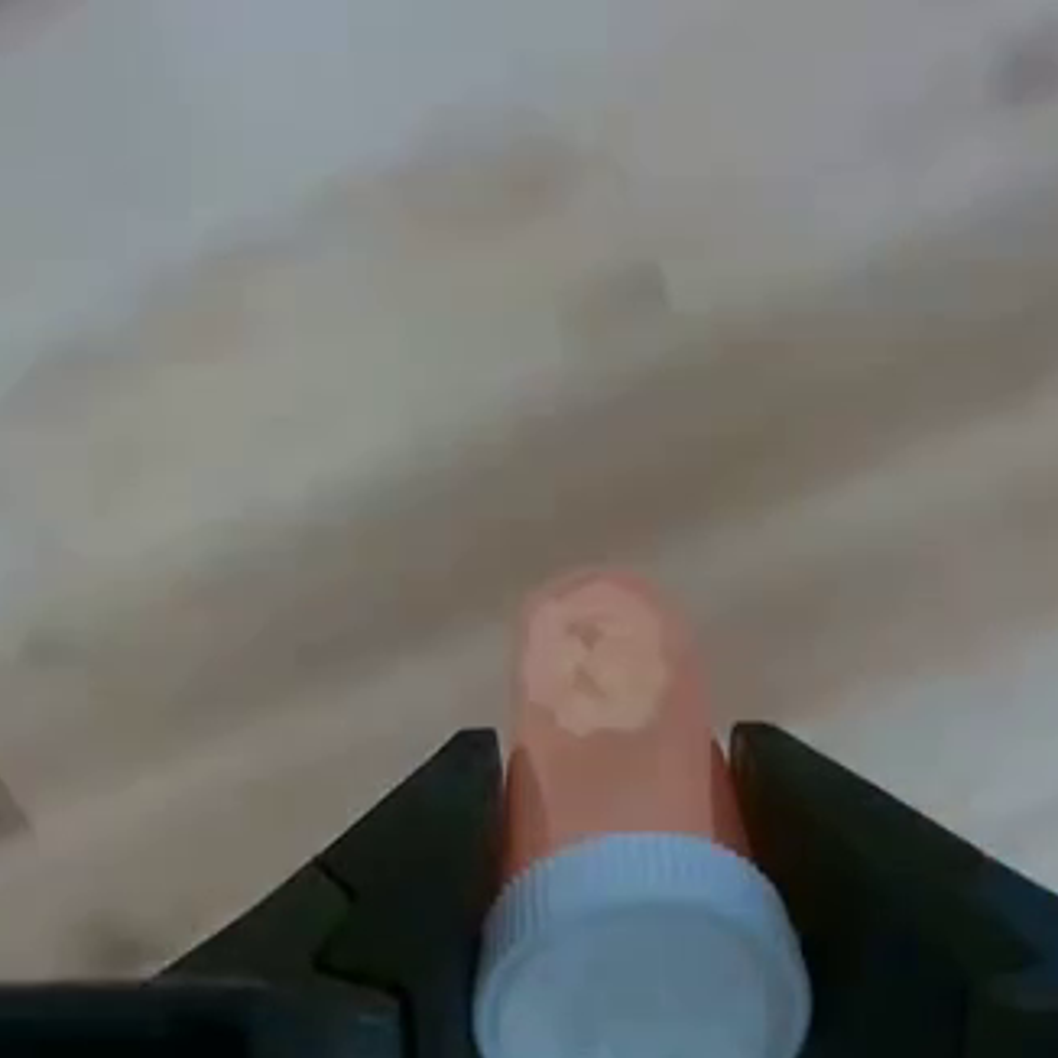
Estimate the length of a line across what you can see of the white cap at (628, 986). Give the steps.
Actual size ≈ 2.4 cm
Edges: (478, 986), (806, 986)
Apparent size = 806 - 478 = 328 px
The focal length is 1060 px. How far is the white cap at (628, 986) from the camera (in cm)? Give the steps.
Distance from the camera = focal length * actual size / apparent size = 1060 * 2.4 / 328 = 7.8 cm
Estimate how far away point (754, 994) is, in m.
0.076
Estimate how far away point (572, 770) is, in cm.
9.3
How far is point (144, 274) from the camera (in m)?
0.181
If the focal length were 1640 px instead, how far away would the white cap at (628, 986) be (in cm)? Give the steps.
Distance from the camera = focal length * actual size / apparent size = 1640 * 2.4 / 328 = 12.0 cm
